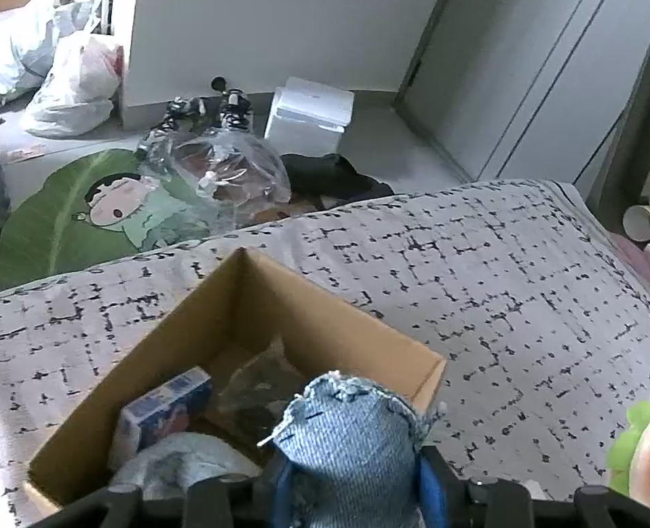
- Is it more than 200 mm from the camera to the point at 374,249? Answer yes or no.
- yes
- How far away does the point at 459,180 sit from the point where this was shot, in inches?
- 58 in
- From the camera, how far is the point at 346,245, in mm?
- 471 mm
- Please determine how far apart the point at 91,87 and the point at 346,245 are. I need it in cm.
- 100 cm
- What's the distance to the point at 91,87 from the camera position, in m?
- 1.13 m
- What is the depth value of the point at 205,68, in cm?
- 127 cm
